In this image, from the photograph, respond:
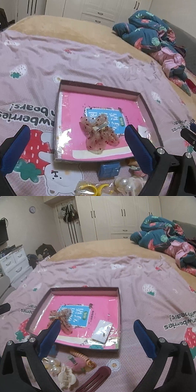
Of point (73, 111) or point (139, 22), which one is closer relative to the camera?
point (73, 111)

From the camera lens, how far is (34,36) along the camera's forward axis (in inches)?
20.24

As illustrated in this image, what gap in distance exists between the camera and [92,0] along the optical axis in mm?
1816

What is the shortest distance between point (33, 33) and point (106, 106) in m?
0.68

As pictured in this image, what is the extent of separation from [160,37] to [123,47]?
52.8 centimetres

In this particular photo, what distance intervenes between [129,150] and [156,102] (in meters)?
0.29

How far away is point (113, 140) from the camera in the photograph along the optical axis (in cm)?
27.4

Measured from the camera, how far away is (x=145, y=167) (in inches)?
2.80

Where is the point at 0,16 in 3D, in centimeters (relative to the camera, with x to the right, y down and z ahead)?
(-151.2, -135.6, 102.2)

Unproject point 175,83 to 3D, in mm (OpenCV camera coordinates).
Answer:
(681, -117, 842)

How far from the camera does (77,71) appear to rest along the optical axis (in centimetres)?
41.7

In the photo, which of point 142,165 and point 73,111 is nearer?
point 142,165

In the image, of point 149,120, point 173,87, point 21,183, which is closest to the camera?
point 21,183

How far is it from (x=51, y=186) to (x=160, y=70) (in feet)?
2.97

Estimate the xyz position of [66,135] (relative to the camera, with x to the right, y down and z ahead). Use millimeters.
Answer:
(-70, 88, 254)

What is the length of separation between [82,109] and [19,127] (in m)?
0.18

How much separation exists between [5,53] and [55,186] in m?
0.51

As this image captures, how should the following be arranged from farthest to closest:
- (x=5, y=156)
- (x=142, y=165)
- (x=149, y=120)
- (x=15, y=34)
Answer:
(x=15, y=34)
(x=149, y=120)
(x=142, y=165)
(x=5, y=156)

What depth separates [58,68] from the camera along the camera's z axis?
392 millimetres

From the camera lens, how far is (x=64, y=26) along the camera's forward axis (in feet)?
2.90

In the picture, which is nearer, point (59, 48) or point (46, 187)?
point (46, 187)

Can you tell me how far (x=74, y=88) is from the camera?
1.154 ft

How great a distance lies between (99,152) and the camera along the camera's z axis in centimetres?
25.3
